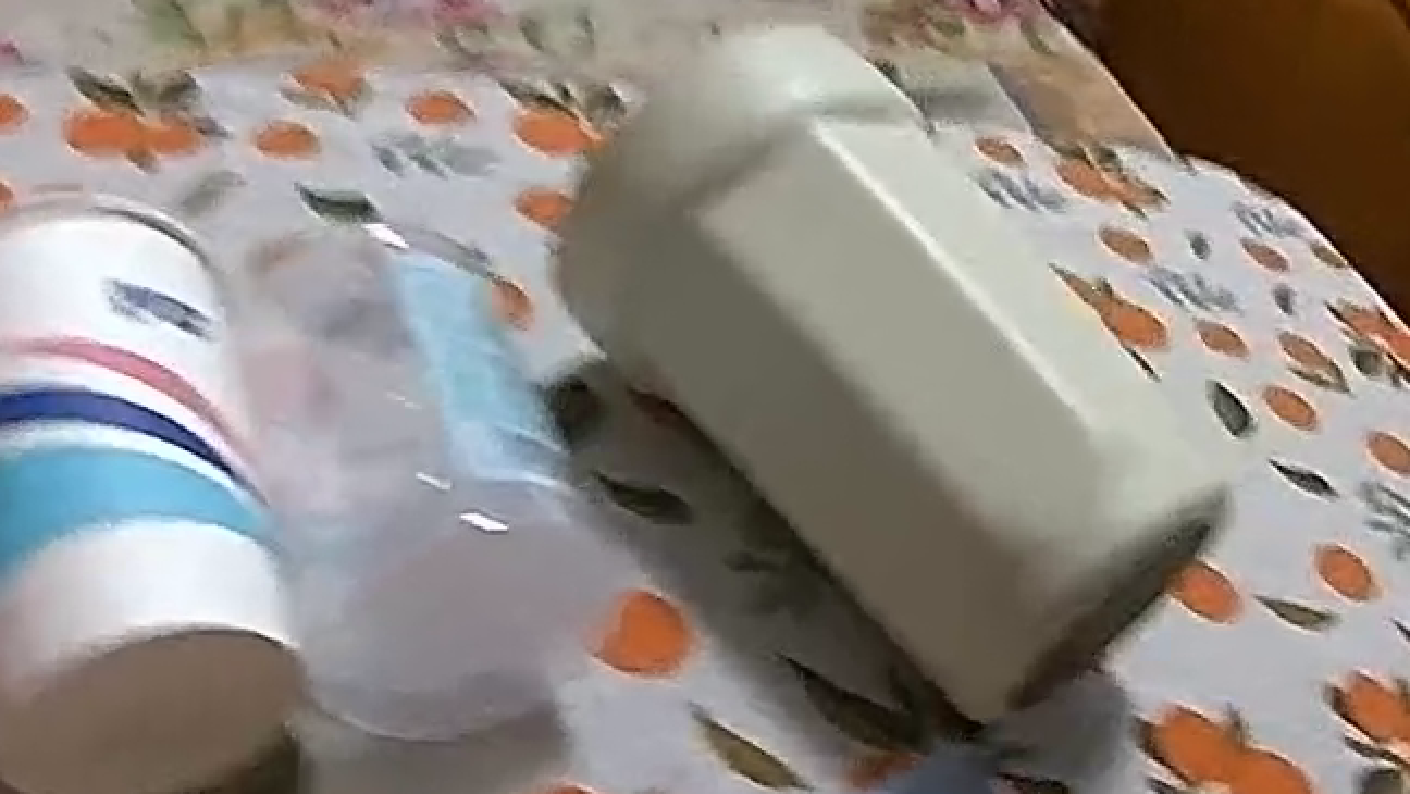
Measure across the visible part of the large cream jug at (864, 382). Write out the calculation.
Physical size ≈ 7.5 cm
Edge pixels: (755, 490), (1020, 229)
Size in the image = √((1020 − 755)² + (490 − 229)²) = 372 px
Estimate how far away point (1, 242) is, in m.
0.204
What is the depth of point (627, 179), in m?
0.264
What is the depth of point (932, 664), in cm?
24.5
